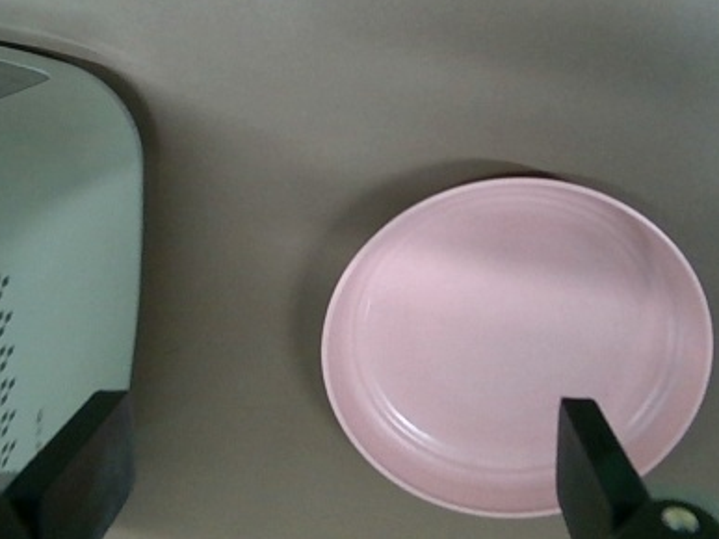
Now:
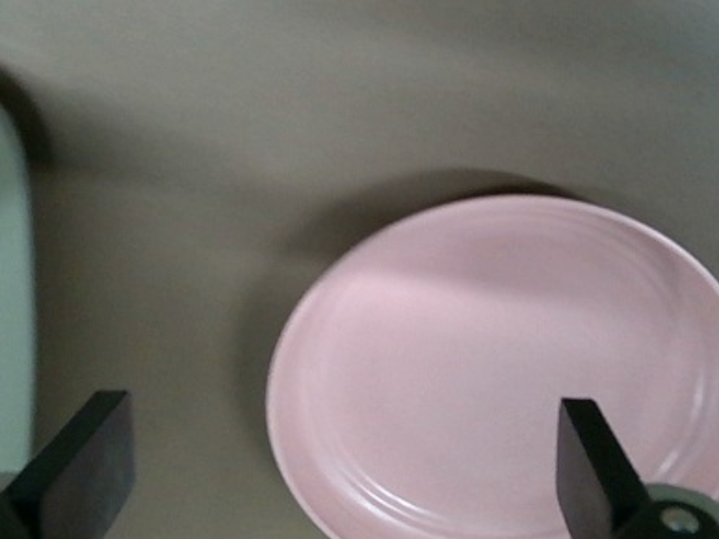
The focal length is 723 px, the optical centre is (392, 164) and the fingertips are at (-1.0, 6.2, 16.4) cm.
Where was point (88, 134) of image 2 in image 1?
[188, 131]
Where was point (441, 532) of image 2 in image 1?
[458, 463]
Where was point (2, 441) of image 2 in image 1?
[115, 369]
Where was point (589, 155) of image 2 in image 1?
[579, 149]
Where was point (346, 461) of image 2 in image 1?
[383, 401]
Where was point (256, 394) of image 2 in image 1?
[312, 343]
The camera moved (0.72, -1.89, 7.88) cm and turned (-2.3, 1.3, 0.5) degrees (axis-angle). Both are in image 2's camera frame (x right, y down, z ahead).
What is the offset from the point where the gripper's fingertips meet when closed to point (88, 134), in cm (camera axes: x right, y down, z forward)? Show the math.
Same point in image 1: (188, 131)
Lens distortion: small
Without the rotation = (188, 131) rotated by (2.3, -1.3, -0.5) degrees = (169, 103)
Disparity in x = 169 - 88 = 81 px
Pixels from centre = 169 - 392 = -223 px
Depth = (focal length * move right - pixels from centre * move ahead) / disparity = (723 * 0.72 - (-223) * 7.88) / 81 = (520.56 - (-1757.24)) / 81 = 2277.8 / 81 = 28.1 cm
Right of the camera = (x - centre x) * depth / focal length = (88 - 392) * 28.1 / 723 = -11.8 cm
Down from the camera = (y - centre y) * depth / focal length = (134 - 164) * 28.1 / 723 = -1.2 cm
Offset = (right, down, depth) - fingertips = (-11.8, -1.2, 28.1) - (-1.0, 6.2, 16.4) = (-10.8, -7.4, 11.7) cm
If I closed now, would that point be between the fingertips? no
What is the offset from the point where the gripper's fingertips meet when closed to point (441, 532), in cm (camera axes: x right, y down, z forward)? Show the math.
Same point in image 1: (458, 463)
Lens distortion: small
Without the rotation = (458, 463) rotated by (2.3, -1.3, -0.5) degrees = (443, 429)
Disparity in y = 429 - 532 = -103 px
Pixels from centre = 429 - 164 = 265 px
Depth = (focal length * move down - pixels from centre * move ahead) / disparity = (723 * (-1.89) - 265 * 7.88) / (-103) = (-1366.47 - 2088.2) / (-103) = -3454.67 / (-103) = 33.5 cm
Right of the camera ~ 2.3 cm
Down from the camera ~ 17.2 cm
Offset = (right, down, depth) - fingertips = (2.3, 17.2, 33.5) - (-1.0, 6.2, 16.4) = (3.3, 11.0, 17.1) cm
If I closed now, would that point be between the fingertips? no
